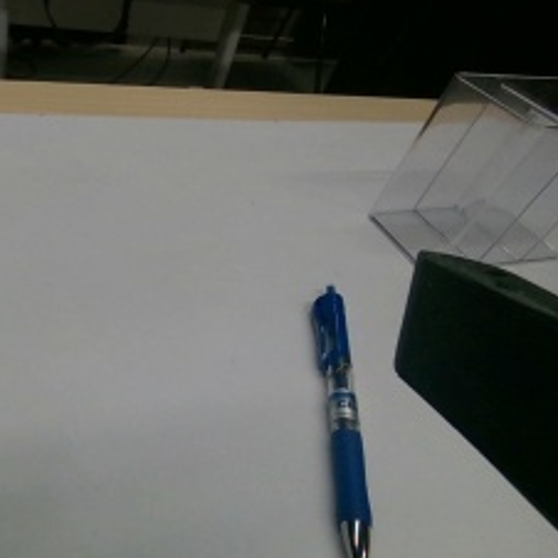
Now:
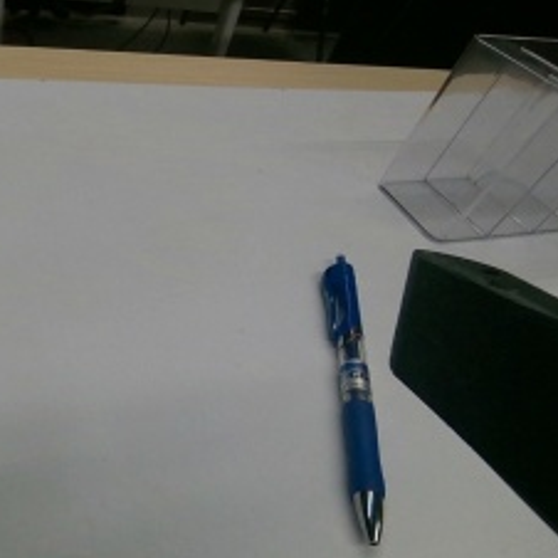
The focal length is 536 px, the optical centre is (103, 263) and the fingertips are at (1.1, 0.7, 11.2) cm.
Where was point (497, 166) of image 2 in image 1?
[484, 196]
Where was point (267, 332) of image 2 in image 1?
[258, 361]
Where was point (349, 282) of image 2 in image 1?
[338, 312]
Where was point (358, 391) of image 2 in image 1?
[346, 421]
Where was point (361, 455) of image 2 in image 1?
[349, 485]
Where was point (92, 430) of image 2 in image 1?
[84, 456]
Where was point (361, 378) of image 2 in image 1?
[349, 408]
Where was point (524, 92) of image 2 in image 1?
[506, 126]
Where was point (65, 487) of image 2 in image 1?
[56, 512]
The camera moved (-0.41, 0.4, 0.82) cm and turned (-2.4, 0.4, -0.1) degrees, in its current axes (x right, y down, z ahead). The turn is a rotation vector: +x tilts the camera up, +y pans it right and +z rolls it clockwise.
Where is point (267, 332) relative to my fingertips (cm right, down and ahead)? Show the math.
Match in image 1: (258, 361)
Lens distortion: small
With the camera's turn undone = (258, 361) rotated by (2.4, -0.4, 0.1) degrees = (253, 338)
Disparity in x = 253 - 267 = -14 px
Pixels from centre = 253 - 103 = 150 px
Depth = (focal length * move right - pixels from centre * move ahead) / disparity = (536 * (-0.41) - 150 * 0.82) / (-14) = (-219.76 - 123) / (-14) = -342.76 / (-14) = 24.5 cm
Right of the camera = (x - centre x) * depth / focal length = (267 - 103) * 24.5 / 536 = 7.5 cm
Down from the camera = (y - centre y) * depth / focal length = (332 - 263) * 24.5 / 536 = 3.2 cm
Offset = (right, down, depth) - fingertips = (7.5, 3.2, 24.5) - (1.1, 0.7, 11.2) = (6.4, 2.5, 13.3) cm
Between the fingers? no
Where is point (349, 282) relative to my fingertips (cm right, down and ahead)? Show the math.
Match in image 1: (338, 312)
Lens distortion: small
With the camera's turn undone = (338, 312) rotated by (2.4, -0.4, 0.1) degrees = (333, 290)
Disparity in x = 333 - 349 = -16 px
Pixels from centre = 333 - 103 = 230 px
Depth = (focal length * move right - pixels from centre * move ahead) / disparity = (536 * (-0.41) - 230 * 0.82) / (-16) = (-219.76 - 188.6) / (-16) = -408.36 / (-16) = 25.5 cm
Right of the camera = (x - centre x) * depth / focal length = (349 - 103) * 25.5 / 536 = 11.7 cm
Down from the camera = (y - centre y) * depth / focal length = (282 - 263) * 25.5 / 536 = 0.9 cm
Offset = (right, down, depth) - fingertips = (11.7, 0.9, 25.5) - (1.1, 0.7, 11.2) = (10.6, 0.2, 14.3) cm
Between the fingers? no
